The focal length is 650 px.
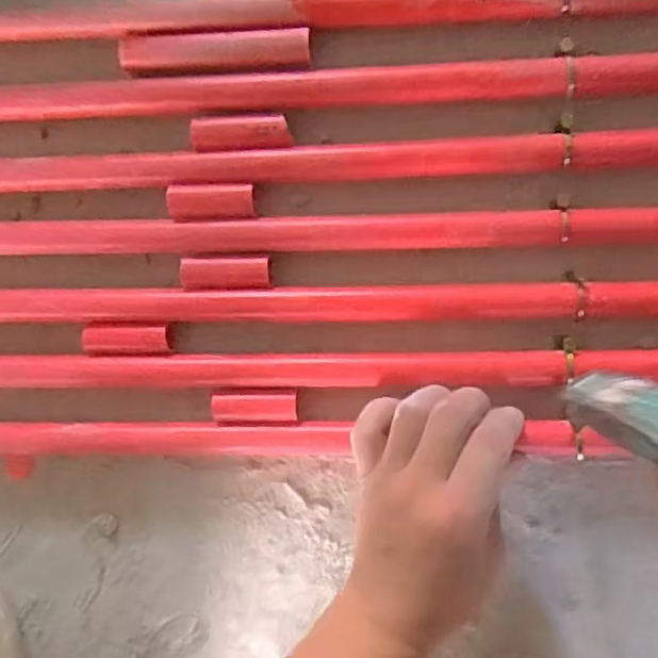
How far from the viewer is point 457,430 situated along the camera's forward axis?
350mm

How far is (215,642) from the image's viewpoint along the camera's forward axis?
0.434 metres

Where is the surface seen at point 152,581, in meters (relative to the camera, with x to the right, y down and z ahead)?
(-0.116, 0.167, 0.433)

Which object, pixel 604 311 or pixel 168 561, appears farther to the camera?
pixel 168 561

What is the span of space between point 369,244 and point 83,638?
32.2 centimetres

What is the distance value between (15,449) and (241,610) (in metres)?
0.182

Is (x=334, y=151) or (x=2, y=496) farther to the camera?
(x=2, y=496)

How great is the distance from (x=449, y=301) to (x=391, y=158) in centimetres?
9.2

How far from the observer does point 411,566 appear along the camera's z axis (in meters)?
0.338

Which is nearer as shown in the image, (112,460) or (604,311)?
(604,311)

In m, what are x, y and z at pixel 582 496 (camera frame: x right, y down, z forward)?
(0.154, 0.102, 0.397)

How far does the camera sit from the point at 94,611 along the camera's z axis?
0.438 metres

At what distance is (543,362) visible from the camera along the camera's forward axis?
38.3 centimetres

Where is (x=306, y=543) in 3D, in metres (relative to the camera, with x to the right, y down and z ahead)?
(-0.015, 0.138, 0.421)

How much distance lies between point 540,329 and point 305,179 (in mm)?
169

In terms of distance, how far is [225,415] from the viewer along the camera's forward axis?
0.406 metres

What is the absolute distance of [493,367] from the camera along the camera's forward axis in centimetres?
39.0

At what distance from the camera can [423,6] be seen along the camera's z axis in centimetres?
37.9

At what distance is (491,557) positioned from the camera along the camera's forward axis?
347 millimetres

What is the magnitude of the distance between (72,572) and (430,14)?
41.9cm

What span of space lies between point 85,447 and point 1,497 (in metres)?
0.076
